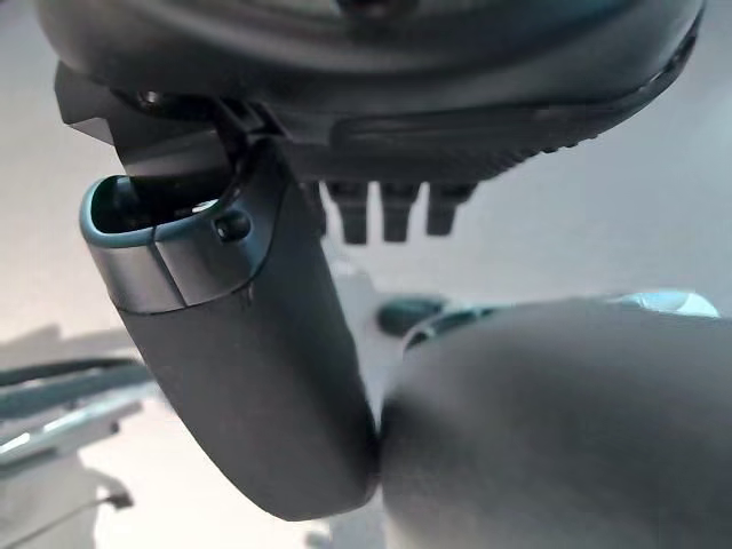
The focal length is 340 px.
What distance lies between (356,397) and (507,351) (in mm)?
37

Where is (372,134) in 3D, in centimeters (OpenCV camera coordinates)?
(0.1, -3.0, 6.7)

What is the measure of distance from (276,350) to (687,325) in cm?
8.1

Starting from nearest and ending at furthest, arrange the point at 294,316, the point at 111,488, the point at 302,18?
the point at 302,18 < the point at 294,316 < the point at 111,488

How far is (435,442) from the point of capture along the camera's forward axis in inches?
2.94

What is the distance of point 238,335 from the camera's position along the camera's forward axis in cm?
6.4

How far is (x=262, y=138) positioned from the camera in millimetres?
65

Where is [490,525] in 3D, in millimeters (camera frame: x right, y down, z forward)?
(22, 42, 61)

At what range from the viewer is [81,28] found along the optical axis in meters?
0.047

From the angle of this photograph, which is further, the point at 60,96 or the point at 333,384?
the point at 333,384

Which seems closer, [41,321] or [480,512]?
[480,512]

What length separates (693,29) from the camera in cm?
5.7

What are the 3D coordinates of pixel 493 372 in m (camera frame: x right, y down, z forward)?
(0.028, 0.019, 0.074)

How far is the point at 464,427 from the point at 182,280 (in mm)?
61

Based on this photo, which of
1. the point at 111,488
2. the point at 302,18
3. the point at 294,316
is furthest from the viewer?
the point at 111,488

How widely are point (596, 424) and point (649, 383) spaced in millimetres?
12

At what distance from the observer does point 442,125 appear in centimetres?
6.4

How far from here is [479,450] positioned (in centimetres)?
6.8

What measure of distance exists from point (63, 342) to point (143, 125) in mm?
753

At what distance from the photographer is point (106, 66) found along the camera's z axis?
5.0 centimetres

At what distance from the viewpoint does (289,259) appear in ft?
0.216
